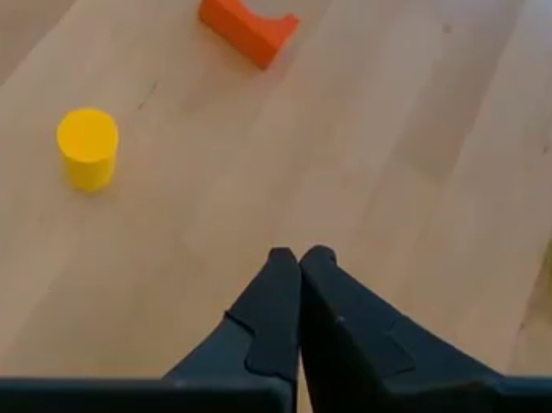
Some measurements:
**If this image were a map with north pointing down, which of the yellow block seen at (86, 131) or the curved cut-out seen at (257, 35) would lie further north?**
The yellow block

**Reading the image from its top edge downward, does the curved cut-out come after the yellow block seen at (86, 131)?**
No

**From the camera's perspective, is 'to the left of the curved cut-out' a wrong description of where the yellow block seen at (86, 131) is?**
No

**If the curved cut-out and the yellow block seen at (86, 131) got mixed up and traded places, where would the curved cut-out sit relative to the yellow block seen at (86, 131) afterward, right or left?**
Left

